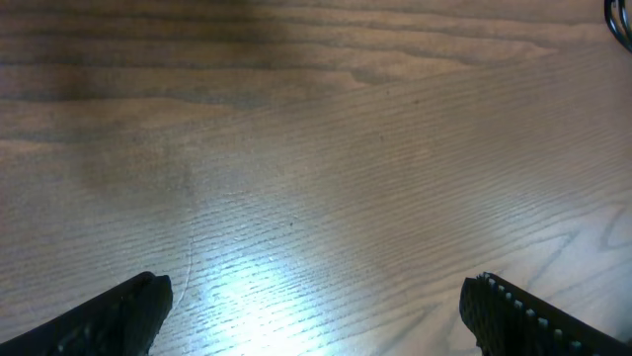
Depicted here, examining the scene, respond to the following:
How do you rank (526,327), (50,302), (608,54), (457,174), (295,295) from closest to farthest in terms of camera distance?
(526,327) < (50,302) < (295,295) < (457,174) < (608,54)

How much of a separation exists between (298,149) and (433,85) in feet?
0.38

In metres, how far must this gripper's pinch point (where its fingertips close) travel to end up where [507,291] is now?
0.05

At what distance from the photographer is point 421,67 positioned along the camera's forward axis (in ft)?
0.76

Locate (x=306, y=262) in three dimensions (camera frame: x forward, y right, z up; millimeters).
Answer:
(214, -8, -56)

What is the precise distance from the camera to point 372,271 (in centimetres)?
23.7

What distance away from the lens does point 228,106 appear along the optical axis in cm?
18.3

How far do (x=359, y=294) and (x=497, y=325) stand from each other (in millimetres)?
160

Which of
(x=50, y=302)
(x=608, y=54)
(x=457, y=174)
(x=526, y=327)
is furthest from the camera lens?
(x=608, y=54)

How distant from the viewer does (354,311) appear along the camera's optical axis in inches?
9.22

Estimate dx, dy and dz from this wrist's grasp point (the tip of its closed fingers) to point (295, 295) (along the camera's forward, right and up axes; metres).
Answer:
(0.119, -0.014, -0.044)

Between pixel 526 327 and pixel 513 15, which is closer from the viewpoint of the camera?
pixel 526 327

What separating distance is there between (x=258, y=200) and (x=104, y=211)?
0.08m

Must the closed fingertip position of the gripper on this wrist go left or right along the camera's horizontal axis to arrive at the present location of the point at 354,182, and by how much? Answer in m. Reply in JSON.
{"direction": "right", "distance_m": 0.025}

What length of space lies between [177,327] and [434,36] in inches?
10.18

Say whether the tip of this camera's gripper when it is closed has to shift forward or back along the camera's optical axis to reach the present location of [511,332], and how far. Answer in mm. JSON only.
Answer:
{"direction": "back", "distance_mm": 17}

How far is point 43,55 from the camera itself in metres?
0.15

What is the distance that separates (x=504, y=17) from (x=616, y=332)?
41.2 cm

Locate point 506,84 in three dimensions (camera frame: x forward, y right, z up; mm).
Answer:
(267, 157, 79)

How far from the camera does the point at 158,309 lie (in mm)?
92

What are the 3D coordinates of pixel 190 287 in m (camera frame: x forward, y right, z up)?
(0.187, -0.075, -0.064)

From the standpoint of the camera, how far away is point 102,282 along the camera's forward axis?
0.17 metres

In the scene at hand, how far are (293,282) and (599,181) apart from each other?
0.35 meters

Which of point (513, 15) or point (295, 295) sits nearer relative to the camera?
point (295, 295)

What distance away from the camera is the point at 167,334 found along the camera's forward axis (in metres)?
0.18

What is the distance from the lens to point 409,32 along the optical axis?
0.22 m

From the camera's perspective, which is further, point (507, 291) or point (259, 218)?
point (259, 218)
